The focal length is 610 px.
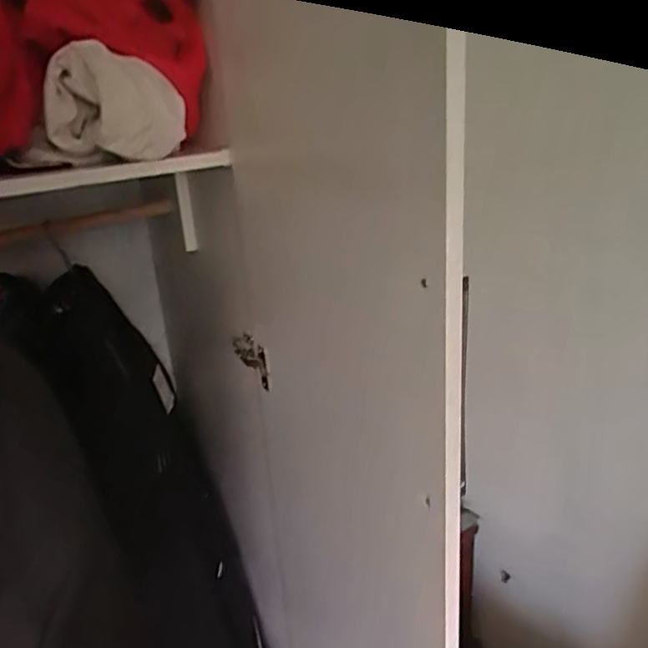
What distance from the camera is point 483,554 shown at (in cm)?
126.6

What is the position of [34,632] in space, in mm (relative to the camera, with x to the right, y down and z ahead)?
(-87, 93, 184)

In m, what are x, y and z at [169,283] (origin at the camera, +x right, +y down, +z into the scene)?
(-0.271, -0.071, 1.075)

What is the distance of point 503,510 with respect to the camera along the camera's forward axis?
120.4 cm

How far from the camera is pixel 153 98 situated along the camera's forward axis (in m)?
0.636

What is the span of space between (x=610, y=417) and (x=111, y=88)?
88.0 centimetres

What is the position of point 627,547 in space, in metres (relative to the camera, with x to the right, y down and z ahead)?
(0.560, 0.412, 1.127)

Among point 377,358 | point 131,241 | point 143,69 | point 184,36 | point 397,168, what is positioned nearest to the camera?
point 397,168

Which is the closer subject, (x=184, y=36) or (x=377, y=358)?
(x=184, y=36)

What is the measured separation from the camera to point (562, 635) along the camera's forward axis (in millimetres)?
1250

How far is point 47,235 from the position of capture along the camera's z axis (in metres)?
0.851

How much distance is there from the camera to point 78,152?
646mm

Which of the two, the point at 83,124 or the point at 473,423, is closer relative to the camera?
the point at 83,124

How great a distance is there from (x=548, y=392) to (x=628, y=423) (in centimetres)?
13.8

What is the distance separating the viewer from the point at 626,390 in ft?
3.113

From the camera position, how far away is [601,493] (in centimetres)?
110.4

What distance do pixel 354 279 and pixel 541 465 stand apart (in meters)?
0.594

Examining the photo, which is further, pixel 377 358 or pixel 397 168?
pixel 377 358

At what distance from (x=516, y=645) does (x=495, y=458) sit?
477 mm

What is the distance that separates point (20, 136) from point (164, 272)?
1.605ft

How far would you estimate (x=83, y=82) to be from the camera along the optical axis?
0.610 metres

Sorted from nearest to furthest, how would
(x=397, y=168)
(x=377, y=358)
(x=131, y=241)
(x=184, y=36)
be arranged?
(x=397, y=168)
(x=184, y=36)
(x=377, y=358)
(x=131, y=241)

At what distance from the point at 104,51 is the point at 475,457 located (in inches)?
36.71
